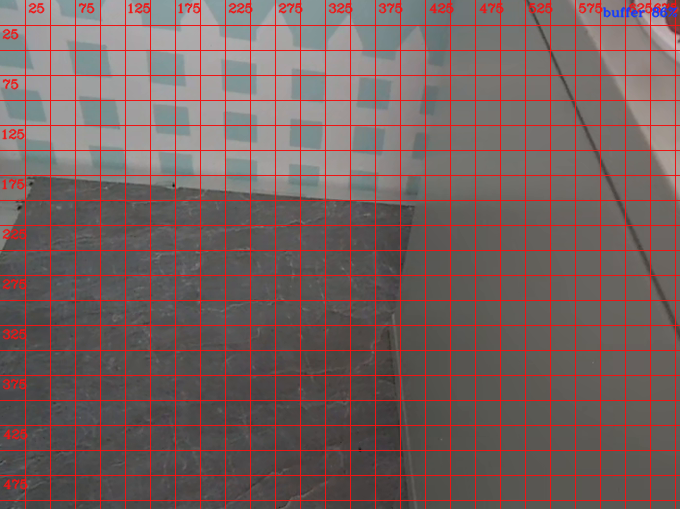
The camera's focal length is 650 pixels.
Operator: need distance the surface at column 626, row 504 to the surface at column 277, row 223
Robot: The distance is about 48.8cm.
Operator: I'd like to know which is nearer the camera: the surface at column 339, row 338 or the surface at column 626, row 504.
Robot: The surface at column 626, row 504 is nearer the lens.
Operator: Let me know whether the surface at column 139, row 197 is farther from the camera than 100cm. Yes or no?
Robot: no
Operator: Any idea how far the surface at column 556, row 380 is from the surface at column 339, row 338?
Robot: Looks like 34.4cm.
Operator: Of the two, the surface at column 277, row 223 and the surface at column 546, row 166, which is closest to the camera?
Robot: It looks like the surface at column 546, row 166 is nearer.
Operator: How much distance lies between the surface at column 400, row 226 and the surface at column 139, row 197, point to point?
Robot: Roughly 23.4cm.
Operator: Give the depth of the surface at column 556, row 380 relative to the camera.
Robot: Roughly 20.4cm.
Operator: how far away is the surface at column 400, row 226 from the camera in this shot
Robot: Approximately 62.9cm.
